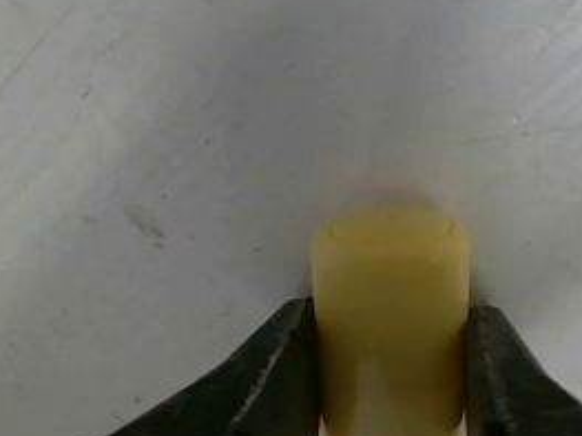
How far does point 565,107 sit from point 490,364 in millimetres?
43

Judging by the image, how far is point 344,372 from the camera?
0.448ft

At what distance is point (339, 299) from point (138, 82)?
0.148 ft

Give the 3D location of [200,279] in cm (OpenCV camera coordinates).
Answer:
(-1.5, 1.1, 15.2)

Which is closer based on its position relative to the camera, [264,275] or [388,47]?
[388,47]

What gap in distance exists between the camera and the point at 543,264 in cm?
13.9

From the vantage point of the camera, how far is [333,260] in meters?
0.129

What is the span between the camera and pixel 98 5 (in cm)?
13.3

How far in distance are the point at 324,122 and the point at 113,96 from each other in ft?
0.107

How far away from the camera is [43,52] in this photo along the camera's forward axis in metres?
0.138

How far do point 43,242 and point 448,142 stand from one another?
0.230ft

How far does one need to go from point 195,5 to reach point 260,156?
25mm

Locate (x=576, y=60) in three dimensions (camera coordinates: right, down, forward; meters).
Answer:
(0.042, -0.023, 0.124)

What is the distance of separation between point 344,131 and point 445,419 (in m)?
0.049

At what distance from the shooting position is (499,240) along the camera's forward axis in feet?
0.455

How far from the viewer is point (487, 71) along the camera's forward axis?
12.7 centimetres

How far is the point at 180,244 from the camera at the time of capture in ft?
0.489

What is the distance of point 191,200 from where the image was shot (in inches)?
5.71

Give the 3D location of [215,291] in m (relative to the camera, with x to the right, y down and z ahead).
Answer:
(-0.012, 0.012, 0.152)
